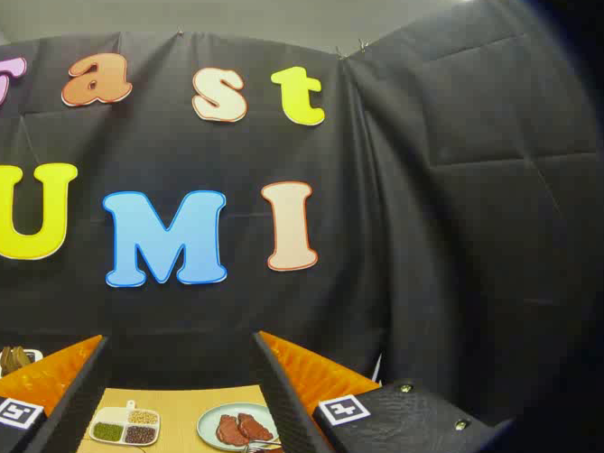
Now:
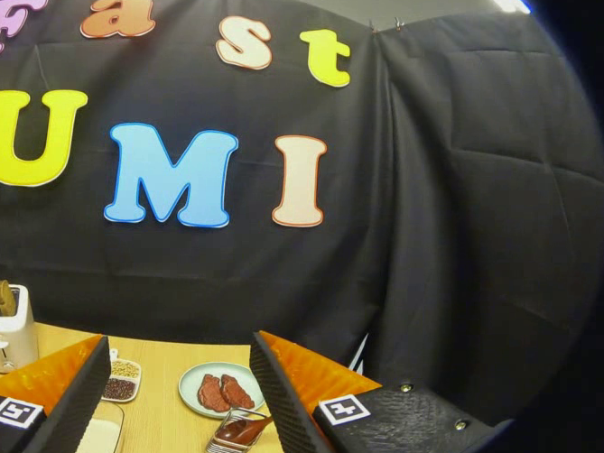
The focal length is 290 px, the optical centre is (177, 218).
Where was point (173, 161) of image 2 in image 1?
[166, 225]
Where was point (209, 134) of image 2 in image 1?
[198, 195]
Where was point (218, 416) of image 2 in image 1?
[237, 449]
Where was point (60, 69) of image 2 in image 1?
[47, 140]
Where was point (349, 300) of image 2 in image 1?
[355, 329]
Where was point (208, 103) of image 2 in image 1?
[191, 162]
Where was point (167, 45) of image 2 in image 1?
[146, 107]
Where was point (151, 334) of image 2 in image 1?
[166, 385]
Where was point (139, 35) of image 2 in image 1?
[118, 100]
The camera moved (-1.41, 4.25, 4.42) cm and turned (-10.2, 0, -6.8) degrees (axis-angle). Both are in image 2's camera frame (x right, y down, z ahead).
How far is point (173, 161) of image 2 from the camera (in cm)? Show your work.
Match in image 1: (166, 225)
Lens distortion: too large to triangulate
Depth ≈ 79.5 cm
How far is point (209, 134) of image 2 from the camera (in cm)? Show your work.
Match in image 1: (198, 195)
Lens distortion: too large to triangulate
Depth ≈ 79.0 cm
